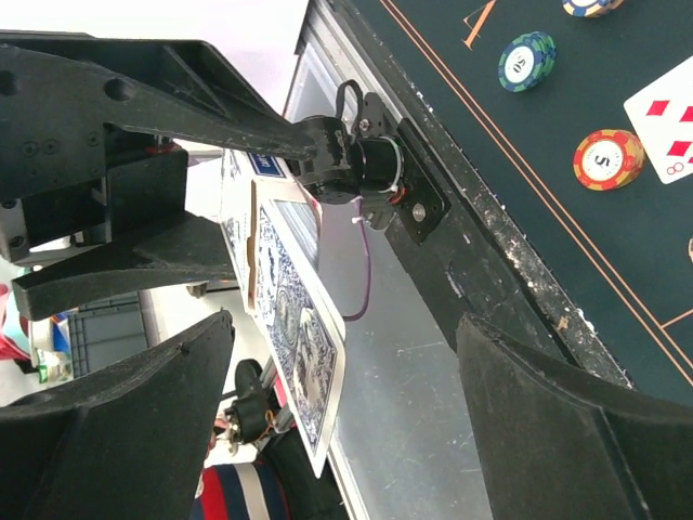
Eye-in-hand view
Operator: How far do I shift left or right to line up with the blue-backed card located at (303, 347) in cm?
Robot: Left 1.3 centimetres
